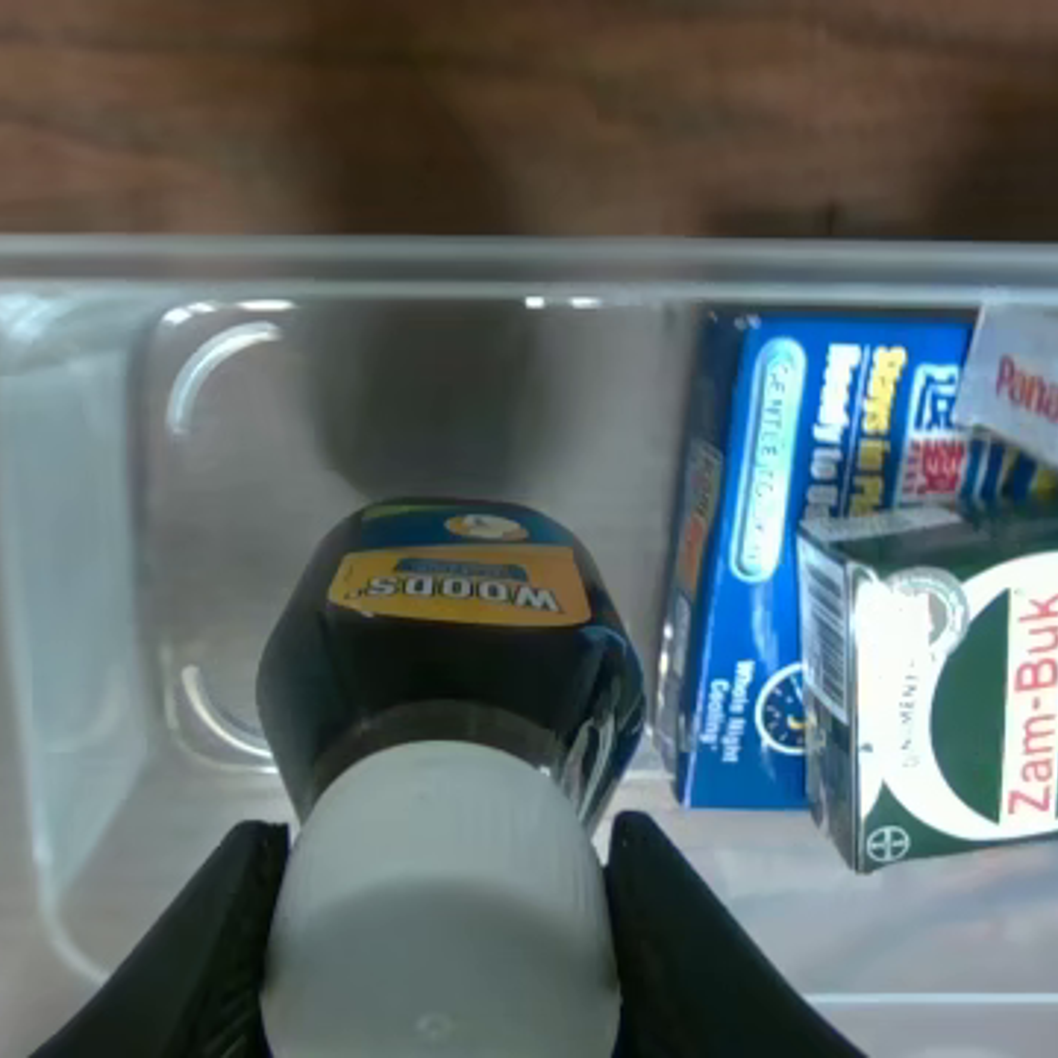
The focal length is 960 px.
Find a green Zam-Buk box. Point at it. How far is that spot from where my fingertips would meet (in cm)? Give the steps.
Where the fingertips would meet: at (408, 869), depth ≈ 9.5 cm
Green Zam-Buk box: at (1000, 627), depth ≈ 15.8 cm
Ahead = object depth − fingertip depth = 15.8 − 9.5 = 6.3 cm
Right of the fingertips ≈ 9.8 cm
Down from the fingertips ≈ -1.8 cm
Straight-line distance = √(ahead² + right² + down²) = √(6.3² + 9.8² + (-1.8)²) = 11.8 cm
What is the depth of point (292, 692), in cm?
12.0
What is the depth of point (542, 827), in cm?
8.4
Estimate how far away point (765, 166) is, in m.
0.191
